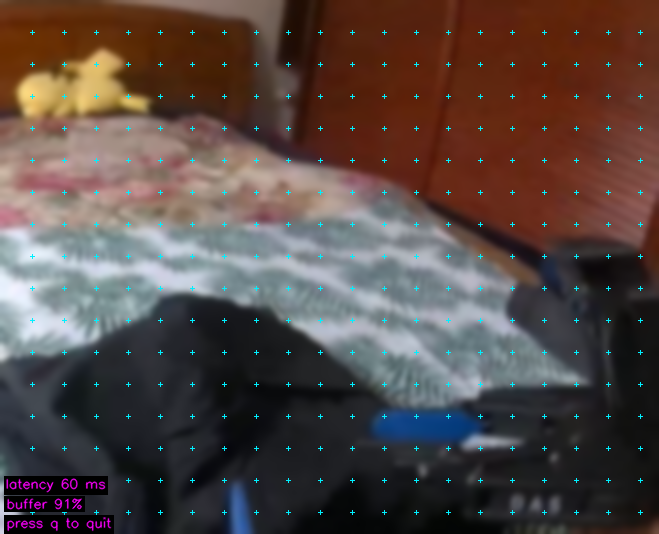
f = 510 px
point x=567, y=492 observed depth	167 millimetres.
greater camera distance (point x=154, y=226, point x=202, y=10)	Point x=202, y=10.
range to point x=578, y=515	169 millimetres.
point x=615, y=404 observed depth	174 millimetres.
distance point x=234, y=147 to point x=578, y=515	1638 millimetres.
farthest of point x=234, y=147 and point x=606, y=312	Point x=234, y=147.
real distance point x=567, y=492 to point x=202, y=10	2258 millimetres.
